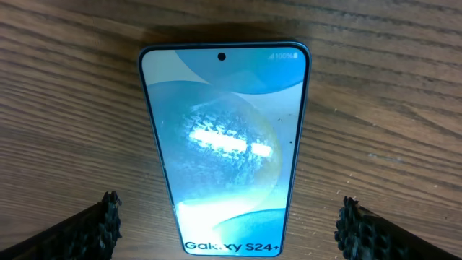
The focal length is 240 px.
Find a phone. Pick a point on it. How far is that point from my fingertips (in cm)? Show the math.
Where the fingertips would meet: pixel (229, 213), depth ≈ 9.5 cm
Phone: pixel (225, 89), depth ≈ 10.5 cm
Ahead = object depth − fingertip depth = 10.5 − 9.5 = 1.0 cm
Right of the fingertips ≈ -0.2 cm
Down from the fingertips ≈ -5.2 cm
Total distance = √(ahead² + right² + down²) = √(1.0² + (-0.2)² + (-5.2)²) = 5.3 cm
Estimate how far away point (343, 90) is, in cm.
11.5
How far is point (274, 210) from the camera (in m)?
0.148
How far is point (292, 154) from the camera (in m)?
0.124
